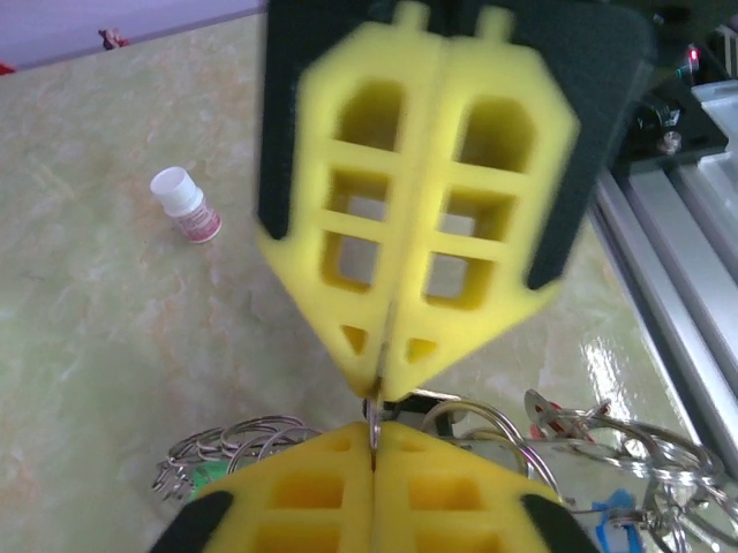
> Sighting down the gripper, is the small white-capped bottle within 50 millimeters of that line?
no
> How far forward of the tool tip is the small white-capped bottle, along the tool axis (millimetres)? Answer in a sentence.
Looking down the gripper's axis, the fingertips are behind the small white-capped bottle by 215 millimeters.
